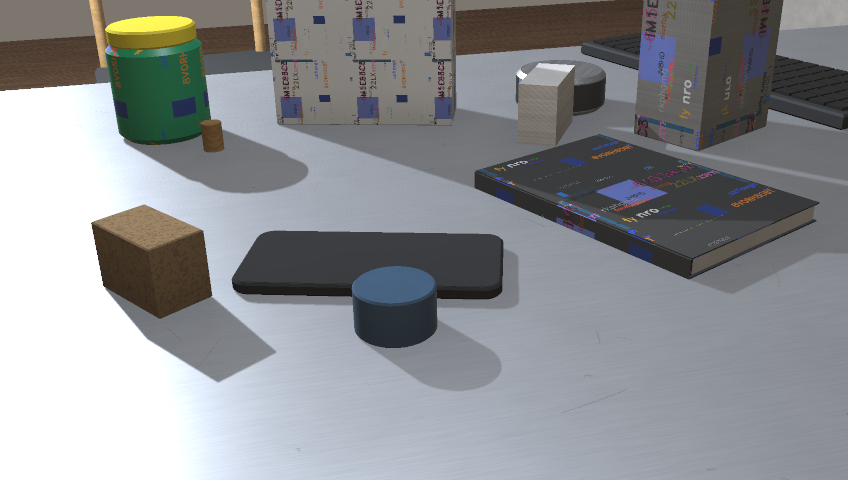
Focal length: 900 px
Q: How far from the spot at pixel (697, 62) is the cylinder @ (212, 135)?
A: Approximately 0.402 metres.
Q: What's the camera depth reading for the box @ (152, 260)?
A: I'd estimate 0.488 metres.
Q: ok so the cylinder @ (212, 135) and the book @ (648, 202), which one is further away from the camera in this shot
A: The cylinder is further.
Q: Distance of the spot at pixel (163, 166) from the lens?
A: The camera is 0.736 metres from the spot at pixel (163, 166).
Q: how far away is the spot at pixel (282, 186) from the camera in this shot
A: It's about 0.688 metres away.
